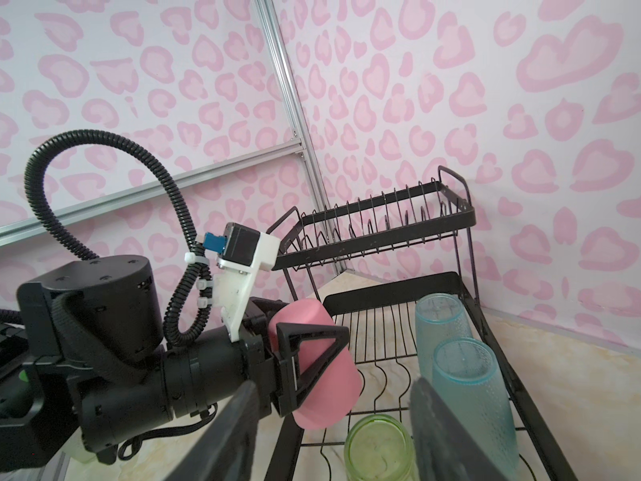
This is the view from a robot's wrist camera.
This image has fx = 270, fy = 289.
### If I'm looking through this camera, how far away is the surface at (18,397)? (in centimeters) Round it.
19 centimeters

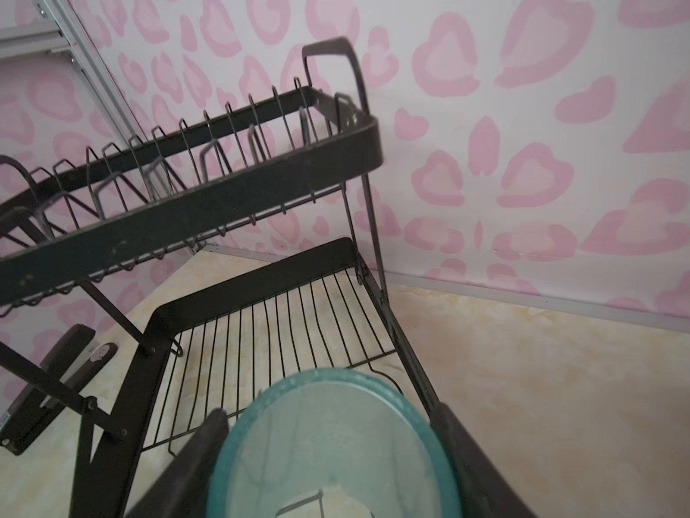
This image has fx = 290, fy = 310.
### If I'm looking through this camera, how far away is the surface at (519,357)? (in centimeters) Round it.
30 centimeters

